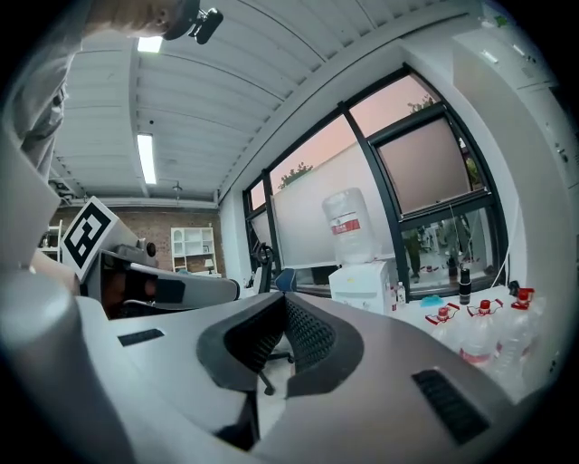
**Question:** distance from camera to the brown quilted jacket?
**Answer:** No brown quilted jacket in view, so I can't say.

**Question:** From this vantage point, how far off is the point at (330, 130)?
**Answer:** 1547 mm

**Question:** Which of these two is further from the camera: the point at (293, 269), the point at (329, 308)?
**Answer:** the point at (293, 269)

